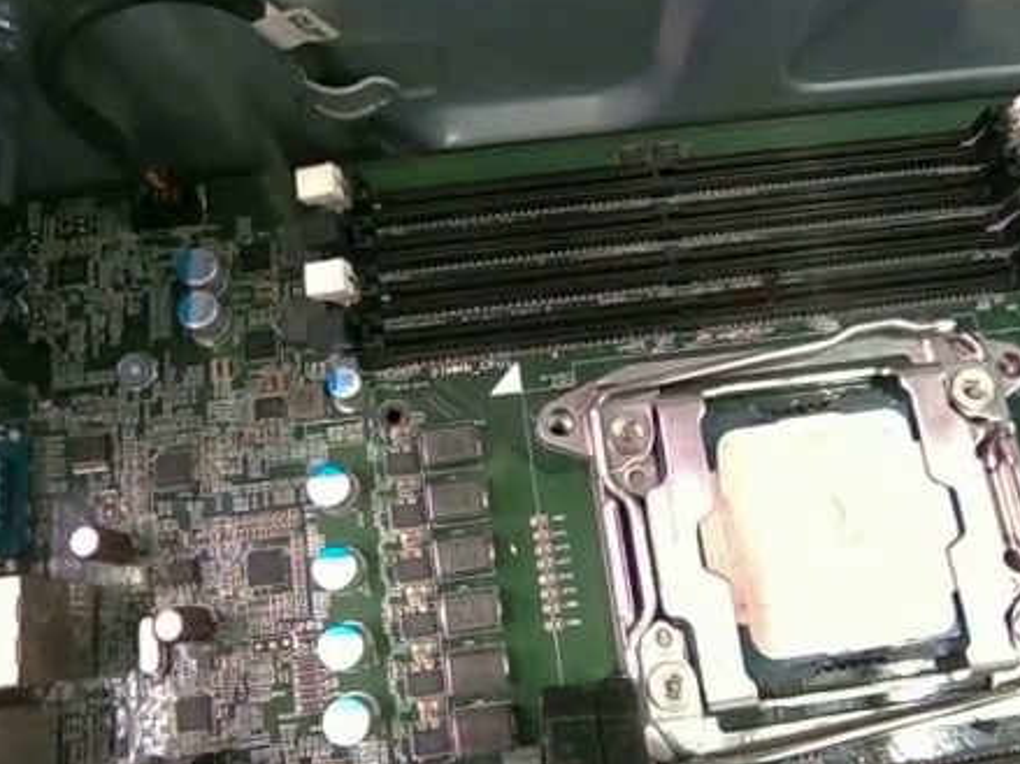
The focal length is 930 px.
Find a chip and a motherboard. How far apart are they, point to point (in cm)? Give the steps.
Chip: at (458, 500), depth ≈ 17.0 cm
Motherboard: at (345, 570), depth ≈ 16.4 cm
Offset across the image ≈ 2.3 cm
Depth offset = 17.0 - 16.4 = 0.6 cm
Distance = sqrt(offset across the image^2 + depth offset^2) = sqrt(2.3^2 + 0.6^2) = 2.4 cm
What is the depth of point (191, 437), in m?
0.179
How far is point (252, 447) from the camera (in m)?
0.179
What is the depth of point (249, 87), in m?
0.171
